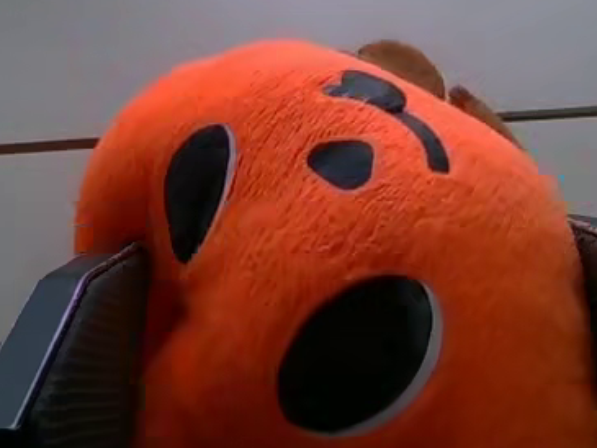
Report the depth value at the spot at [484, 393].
7.8 cm
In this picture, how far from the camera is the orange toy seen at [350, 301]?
7.9 cm
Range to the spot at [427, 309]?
7.9 cm
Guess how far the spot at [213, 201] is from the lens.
9.0 cm
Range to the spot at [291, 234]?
8.2 cm
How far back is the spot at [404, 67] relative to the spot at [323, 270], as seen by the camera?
5.3 cm
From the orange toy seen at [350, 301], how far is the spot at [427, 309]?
0.9 cm
